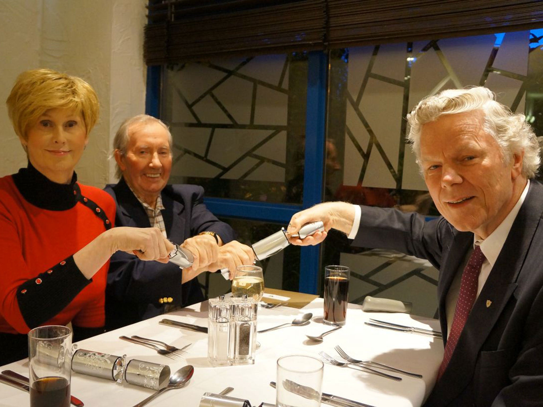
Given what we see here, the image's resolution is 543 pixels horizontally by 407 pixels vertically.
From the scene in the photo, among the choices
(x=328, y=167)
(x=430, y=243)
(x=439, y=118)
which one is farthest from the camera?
(x=328, y=167)

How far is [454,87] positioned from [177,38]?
189 centimetres

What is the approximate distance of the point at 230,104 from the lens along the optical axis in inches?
133

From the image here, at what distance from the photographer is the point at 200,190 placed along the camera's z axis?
257cm

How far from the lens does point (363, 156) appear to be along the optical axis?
2975mm

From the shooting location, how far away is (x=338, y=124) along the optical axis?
9.91 feet

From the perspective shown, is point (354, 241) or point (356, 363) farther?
point (354, 241)

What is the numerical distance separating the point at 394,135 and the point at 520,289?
1797 millimetres

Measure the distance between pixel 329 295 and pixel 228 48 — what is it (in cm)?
212

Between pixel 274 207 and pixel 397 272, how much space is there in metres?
0.86

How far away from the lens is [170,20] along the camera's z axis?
3426 mm

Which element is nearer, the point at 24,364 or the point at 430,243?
the point at 24,364

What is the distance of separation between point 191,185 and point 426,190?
1.33 metres

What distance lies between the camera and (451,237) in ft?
5.77

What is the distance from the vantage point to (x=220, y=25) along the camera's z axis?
127 inches

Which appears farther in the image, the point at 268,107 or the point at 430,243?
the point at 268,107

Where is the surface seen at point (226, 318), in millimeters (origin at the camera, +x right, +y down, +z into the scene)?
(-118, 301, 1270)

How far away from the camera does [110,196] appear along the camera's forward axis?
2.09 m

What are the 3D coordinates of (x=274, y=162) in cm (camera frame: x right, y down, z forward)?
(2, -27, 323)

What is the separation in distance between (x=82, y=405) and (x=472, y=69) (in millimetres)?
2487

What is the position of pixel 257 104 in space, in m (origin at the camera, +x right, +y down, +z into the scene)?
(-0.09, -0.67, 3.27)

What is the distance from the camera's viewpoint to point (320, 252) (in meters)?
3.06

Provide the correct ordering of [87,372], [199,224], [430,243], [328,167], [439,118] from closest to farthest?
[87,372]
[439,118]
[430,243]
[199,224]
[328,167]
